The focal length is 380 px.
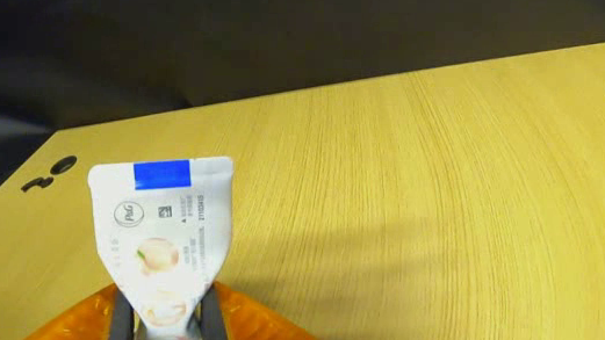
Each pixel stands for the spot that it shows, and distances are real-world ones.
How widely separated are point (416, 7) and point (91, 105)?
0.531 metres

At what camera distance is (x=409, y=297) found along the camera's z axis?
0.245 meters

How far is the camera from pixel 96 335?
0.093 metres

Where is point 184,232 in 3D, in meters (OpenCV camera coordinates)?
(-0.037, 0.024, 0.115)

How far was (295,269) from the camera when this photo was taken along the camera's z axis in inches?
11.36

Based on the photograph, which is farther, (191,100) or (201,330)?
(191,100)

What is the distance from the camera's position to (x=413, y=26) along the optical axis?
43.4 centimetres

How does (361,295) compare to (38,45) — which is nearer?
(361,295)

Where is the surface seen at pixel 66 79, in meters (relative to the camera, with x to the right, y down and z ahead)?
(-0.369, -0.163, 0.486)

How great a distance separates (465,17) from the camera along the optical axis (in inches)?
16.50

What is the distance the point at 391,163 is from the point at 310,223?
0.105 m

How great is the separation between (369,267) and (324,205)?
3.37 inches

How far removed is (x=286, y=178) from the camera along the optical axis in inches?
15.02

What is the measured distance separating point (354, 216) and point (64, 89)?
1.662 feet

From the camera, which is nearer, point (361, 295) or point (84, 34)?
point (361, 295)

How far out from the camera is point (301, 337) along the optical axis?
109 millimetres

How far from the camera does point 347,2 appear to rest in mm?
412
